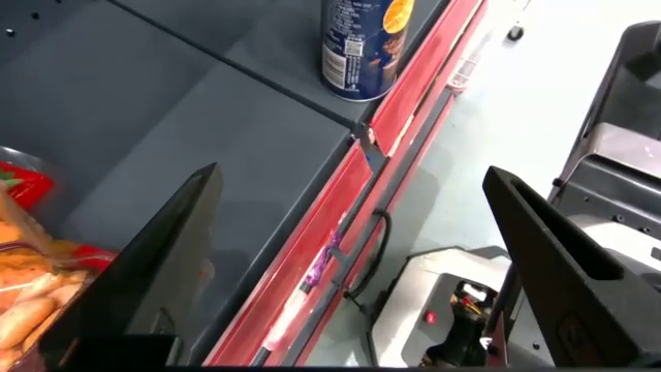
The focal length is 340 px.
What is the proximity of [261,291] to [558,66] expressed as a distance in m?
1.709

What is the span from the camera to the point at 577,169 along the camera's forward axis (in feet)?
1.255

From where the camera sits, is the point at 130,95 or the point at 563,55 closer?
the point at 130,95

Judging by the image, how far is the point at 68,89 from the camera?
28.6cm

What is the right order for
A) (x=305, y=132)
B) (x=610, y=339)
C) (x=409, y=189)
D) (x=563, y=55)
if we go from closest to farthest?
(x=610, y=339)
(x=305, y=132)
(x=409, y=189)
(x=563, y=55)

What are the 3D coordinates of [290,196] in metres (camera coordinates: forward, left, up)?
(0.251, 0.028, -0.004)

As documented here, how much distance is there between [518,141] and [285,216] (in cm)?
130.8

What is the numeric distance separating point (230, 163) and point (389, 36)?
146 mm

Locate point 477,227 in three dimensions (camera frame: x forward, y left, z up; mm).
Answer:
(1144, -500, -121)

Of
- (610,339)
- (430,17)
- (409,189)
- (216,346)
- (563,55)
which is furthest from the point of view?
(563,55)

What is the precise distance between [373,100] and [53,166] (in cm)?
25.2

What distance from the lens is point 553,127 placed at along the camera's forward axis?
133.2 cm

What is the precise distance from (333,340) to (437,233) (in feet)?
1.562

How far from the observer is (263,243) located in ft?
0.778

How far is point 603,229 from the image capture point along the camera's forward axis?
0.349 metres

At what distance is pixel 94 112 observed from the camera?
278 millimetres

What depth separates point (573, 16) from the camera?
1.574 meters

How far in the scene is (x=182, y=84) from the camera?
0.291m

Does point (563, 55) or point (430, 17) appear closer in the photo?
point (430, 17)

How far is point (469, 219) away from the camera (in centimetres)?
115.4

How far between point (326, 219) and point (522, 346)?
23.1 cm

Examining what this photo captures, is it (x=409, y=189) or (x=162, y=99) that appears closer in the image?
(x=162, y=99)

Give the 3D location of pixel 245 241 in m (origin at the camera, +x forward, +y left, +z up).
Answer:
(0.237, 0.057, -0.034)
